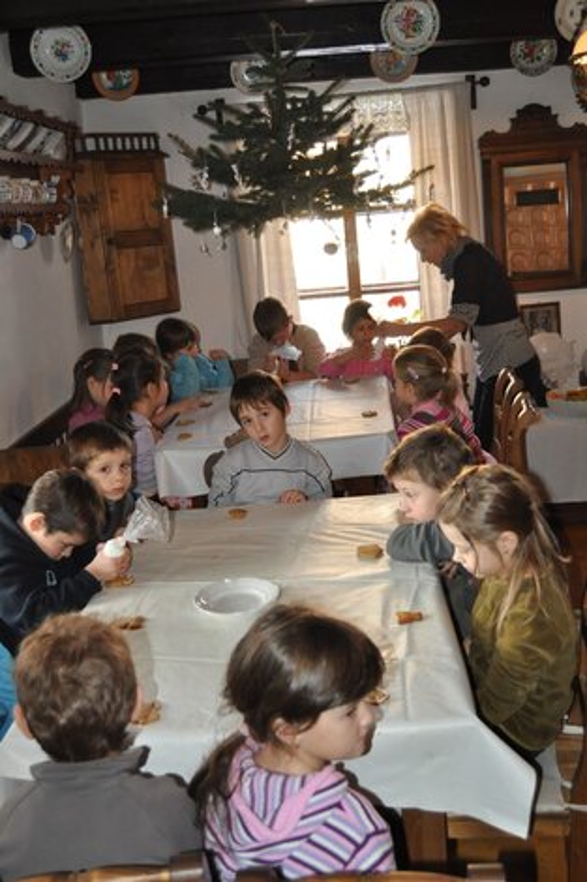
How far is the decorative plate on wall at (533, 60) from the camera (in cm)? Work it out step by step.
Endpoints: (509, 57), (557, 57)
Physical size ≈ 32.3 cm
Apparent size = 557 − 509 = 48 px
Focal length ≈ 900 px
Distance from the camera = focal length × physical size ÷ apparent size = 900 × 32.3 ÷ 48 = 605.6 cm
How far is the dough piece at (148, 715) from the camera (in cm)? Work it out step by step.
Endpoints: (134, 714), (160, 714)
Physical size ≈ 5.1 cm
Apparent size = 160 − 134 = 26 px
Distance from the camera = focal length × physical size ÷ apparent size = 900 × 5.1 ÷ 26 = 176.5 cm
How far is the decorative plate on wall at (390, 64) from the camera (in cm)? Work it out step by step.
Endpoints: (369, 61), (418, 61)
Physical size ≈ 32.5 cm
Apparent size = 418 − 369 = 49 px
Distance from the camera = focal length × physical size ÷ apparent size = 900 × 32.5 ÷ 49 = 596.9 cm
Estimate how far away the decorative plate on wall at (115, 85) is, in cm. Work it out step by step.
Endpoints: (92, 83), (139, 83)
Physical size ≈ 31.1 cm
Apparent size = 139 − 92 = 47 px
Distance from the camera = focal length × physical size ÷ apparent size = 900 × 31.1 ÷ 47 = 595.5 cm
